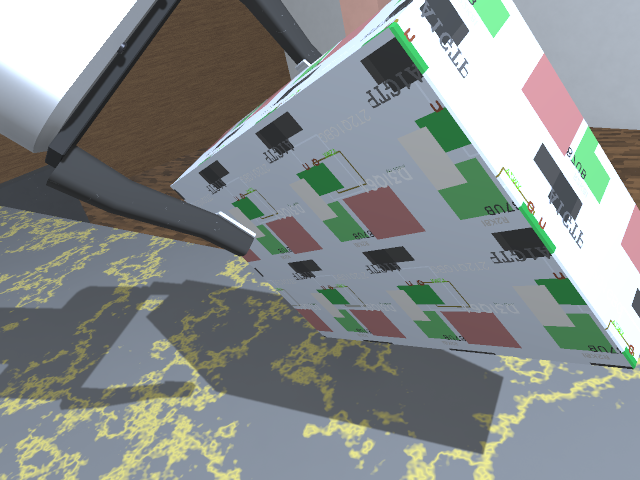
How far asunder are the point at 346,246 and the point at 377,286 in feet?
0.103

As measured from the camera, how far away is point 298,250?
287mm

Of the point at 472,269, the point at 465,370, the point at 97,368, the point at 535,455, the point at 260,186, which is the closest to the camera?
the point at 472,269

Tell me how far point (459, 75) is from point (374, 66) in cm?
2.7

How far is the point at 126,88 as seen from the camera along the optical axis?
138.86 inches

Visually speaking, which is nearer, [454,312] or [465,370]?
[454,312]

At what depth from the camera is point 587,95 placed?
248.8cm

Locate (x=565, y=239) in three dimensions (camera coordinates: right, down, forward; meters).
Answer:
(0.089, 0.000, 0.175)

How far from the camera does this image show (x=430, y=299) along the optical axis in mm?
242

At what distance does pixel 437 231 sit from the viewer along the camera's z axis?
19.7cm

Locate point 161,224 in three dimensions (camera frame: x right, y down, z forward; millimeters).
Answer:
(-68, -7, 207)

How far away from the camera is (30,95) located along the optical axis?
0.557ft

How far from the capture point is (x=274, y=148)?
0.722ft

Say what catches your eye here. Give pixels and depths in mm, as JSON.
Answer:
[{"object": "box", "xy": [435, 193], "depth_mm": 181}]

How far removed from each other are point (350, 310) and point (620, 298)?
6.18 inches

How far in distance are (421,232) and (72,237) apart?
2.339ft

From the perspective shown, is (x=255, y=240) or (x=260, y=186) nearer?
(x=260, y=186)

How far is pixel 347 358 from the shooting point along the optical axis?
1.253 feet
